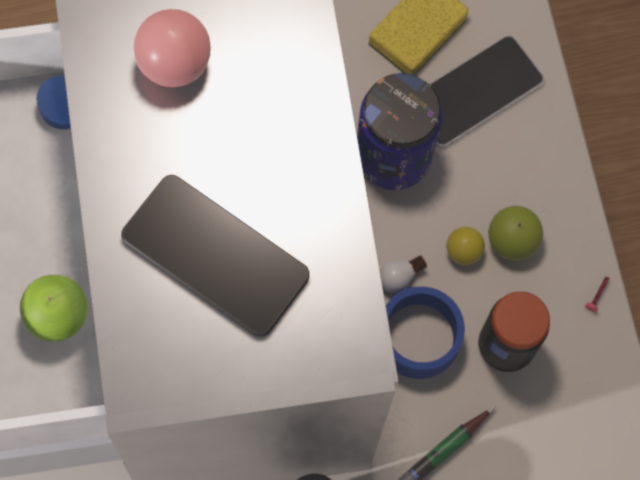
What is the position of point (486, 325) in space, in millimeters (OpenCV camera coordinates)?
(175, 90, 1721)

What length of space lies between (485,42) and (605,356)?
0.393m

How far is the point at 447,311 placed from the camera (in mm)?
1783

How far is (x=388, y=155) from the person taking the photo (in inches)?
68.49

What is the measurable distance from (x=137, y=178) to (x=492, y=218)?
56.5 cm

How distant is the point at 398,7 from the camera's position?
1.884 m

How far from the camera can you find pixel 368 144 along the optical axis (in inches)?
68.84

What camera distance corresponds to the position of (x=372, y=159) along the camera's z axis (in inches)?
69.94

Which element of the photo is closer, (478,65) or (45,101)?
(45,101)

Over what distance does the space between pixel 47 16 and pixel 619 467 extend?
1386 mm

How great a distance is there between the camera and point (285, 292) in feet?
4.485

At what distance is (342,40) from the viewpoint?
1.903 metres

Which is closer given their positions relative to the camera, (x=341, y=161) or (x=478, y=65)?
(x=341, y=161)

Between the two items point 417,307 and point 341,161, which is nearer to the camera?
point 341,161

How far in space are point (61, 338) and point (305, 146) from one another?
11.08 inches

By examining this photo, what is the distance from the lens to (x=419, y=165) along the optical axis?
70.24 inches

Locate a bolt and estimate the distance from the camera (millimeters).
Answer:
(597, 296), 1810 millimeters

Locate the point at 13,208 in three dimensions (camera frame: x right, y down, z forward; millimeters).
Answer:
(-287, -30, 1531)
